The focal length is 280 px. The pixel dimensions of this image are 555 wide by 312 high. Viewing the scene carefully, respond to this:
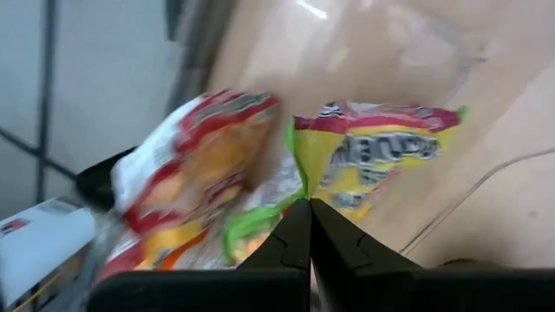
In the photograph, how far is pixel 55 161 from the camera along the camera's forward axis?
150.5cm

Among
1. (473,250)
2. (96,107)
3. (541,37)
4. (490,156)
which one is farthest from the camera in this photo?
(96,107)

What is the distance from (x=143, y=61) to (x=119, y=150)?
1.563 ft

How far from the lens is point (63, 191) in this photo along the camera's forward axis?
1.587 m

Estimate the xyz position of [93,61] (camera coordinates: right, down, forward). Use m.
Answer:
(-0.805, -0.419, 1.200)

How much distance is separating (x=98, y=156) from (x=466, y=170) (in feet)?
5.251

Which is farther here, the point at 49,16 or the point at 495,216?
the point at 49,16

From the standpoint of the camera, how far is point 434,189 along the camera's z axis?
0.223m

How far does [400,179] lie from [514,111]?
88mm

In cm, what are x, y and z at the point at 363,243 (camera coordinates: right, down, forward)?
(2.1, 2.1, 6.9)

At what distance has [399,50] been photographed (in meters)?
0.189

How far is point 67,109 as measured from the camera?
1.342 m

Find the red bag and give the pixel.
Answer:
[204,160]

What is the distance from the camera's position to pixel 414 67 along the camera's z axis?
191 millimetres

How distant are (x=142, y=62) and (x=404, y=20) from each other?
3.925 ft

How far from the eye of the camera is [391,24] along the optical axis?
0.185 meters

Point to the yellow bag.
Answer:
(377, 160)

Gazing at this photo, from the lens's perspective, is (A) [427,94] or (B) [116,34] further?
(B) [116,34]

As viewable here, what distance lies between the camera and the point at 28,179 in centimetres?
162.7
